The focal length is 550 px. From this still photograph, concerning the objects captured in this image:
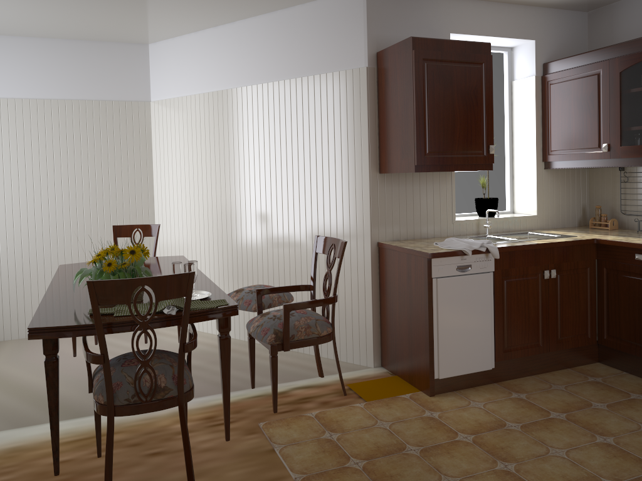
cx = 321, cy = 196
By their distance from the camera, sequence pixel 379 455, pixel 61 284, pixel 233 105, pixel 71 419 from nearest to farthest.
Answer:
pixel 379 455
pixel 61 284
pixel 71 419
pixel 233 105

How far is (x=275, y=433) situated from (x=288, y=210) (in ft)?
5.43

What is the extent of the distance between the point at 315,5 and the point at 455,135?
1.35 metres

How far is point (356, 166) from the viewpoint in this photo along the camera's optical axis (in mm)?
3619

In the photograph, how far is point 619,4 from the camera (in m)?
3.96

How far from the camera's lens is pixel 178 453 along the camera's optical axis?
254cm

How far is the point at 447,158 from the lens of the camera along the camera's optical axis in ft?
10.7

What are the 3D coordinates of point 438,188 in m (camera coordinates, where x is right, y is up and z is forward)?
(0.80, 0.05, 3.76)

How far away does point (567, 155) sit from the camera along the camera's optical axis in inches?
152

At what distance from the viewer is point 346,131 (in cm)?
365

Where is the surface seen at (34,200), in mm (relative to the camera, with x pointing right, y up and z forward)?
(-2339, -37, 4530)

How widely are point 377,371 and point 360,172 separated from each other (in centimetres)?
128

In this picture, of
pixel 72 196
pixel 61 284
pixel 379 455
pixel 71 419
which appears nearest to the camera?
pixel 379 455

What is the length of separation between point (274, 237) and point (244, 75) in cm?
125

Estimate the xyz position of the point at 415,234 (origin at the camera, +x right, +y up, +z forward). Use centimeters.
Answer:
(64, -26, 371)

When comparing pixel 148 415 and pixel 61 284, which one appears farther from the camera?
pixel 148 415

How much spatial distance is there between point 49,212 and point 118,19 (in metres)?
1.69

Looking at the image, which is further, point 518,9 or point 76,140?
point 76,140

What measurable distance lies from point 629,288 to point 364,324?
1619 millimetres

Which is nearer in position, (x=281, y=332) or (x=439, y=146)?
(x=281, y=332)

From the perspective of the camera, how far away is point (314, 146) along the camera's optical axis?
381 cm

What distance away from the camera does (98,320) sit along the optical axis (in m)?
1.78

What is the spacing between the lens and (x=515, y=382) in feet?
10.7
